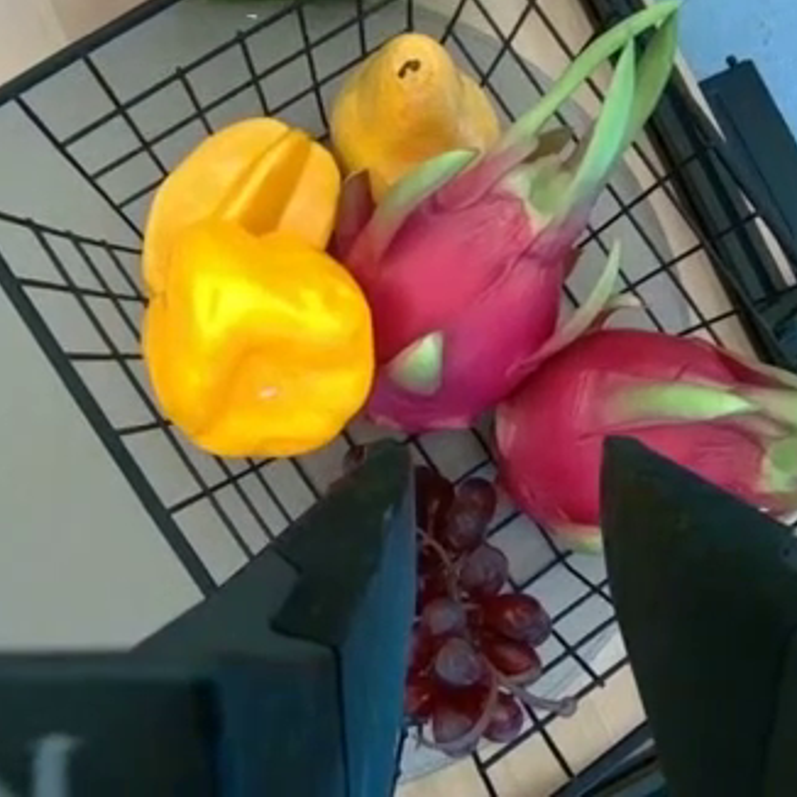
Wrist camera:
**Question:** The distance from the gripper fingertips to the yellow pepper seen at <253, 319> is what?
(1) 98 millimeters
(2) 149 millimeters
(3) 65 millimeters
**Answer:** 2

